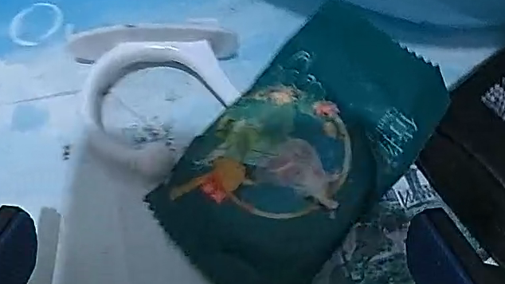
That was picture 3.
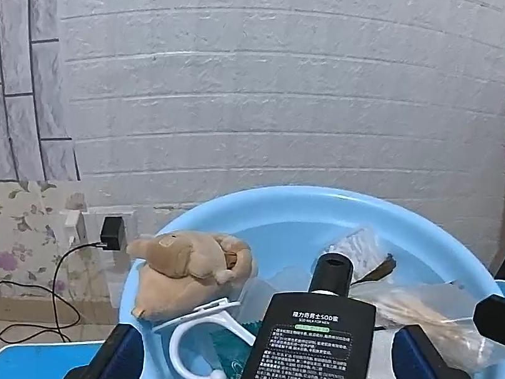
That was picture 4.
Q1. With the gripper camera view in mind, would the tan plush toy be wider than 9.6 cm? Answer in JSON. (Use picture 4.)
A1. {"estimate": false}

